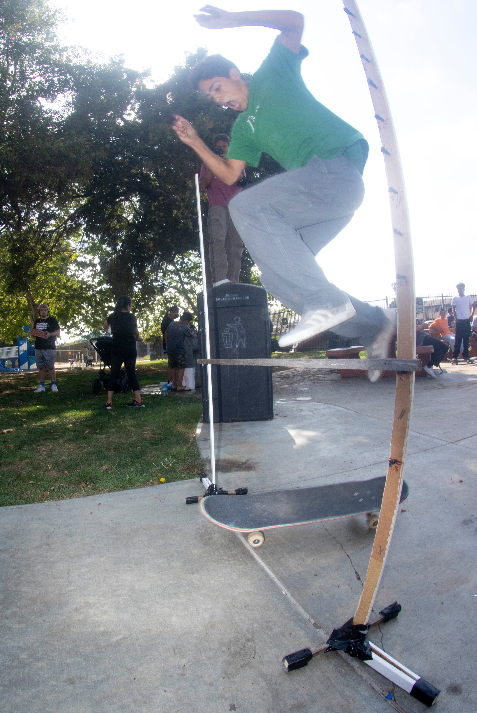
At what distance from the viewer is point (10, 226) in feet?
36.6

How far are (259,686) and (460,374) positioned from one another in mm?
8543

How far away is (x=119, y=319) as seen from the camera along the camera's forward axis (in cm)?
706

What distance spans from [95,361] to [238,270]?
32.8 meters

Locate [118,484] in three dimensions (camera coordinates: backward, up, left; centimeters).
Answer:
(-329, -104, 98)

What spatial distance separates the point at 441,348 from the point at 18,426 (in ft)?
26.2

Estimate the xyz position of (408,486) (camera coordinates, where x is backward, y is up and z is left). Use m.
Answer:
(-2.46, -0.80, -1.04)

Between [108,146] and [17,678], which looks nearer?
[17,678]

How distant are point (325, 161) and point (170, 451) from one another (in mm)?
3074

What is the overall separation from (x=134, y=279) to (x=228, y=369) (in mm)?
10555

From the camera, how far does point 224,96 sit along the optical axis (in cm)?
240

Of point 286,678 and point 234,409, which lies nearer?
point 286,678

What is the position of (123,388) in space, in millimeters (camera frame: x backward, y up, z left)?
(-9359, -733, 2665)

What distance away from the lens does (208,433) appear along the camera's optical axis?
5.05 m

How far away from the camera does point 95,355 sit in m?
38.8

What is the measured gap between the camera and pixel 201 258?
10.8 ft

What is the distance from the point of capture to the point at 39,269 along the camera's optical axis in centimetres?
1798

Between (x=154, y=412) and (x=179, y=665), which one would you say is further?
(x=154, y=412)

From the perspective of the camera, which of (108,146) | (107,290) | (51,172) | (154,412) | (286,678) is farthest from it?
(107,290)

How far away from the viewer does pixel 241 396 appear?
564 cm

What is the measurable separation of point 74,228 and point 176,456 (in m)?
11.8

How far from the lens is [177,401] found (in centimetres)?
774

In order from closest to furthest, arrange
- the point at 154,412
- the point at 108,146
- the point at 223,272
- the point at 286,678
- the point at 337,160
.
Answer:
the point at 286,678
the point at 337,160
the point at 223,272
the point at 154,412
the point at 108,146
